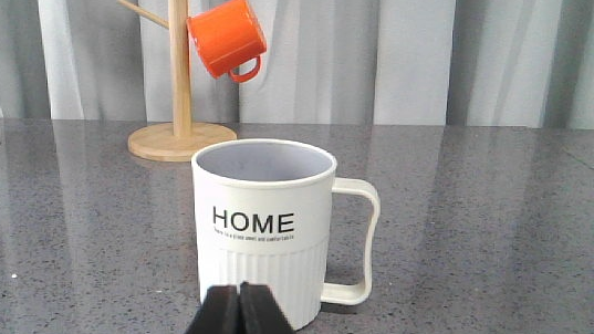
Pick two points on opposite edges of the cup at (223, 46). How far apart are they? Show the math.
True size ≈ 7.4 cm
Endpoints: (200, 57), (261, 29)
Size in pixels = √((261 - 200)² + (57 - 29)²) = 67 px
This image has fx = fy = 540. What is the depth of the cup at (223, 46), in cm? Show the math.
Distance = focal length × true size / size in pixels = 540 × 7.4 / 67 = 59.6 cm
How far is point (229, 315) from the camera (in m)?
0.097
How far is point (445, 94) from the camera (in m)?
0.724
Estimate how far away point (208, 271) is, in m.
0.314
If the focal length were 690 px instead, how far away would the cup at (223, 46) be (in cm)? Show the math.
Distance = focal length × true size / size in pixels = 690 × 7.4 / 67 = 76.2 cm
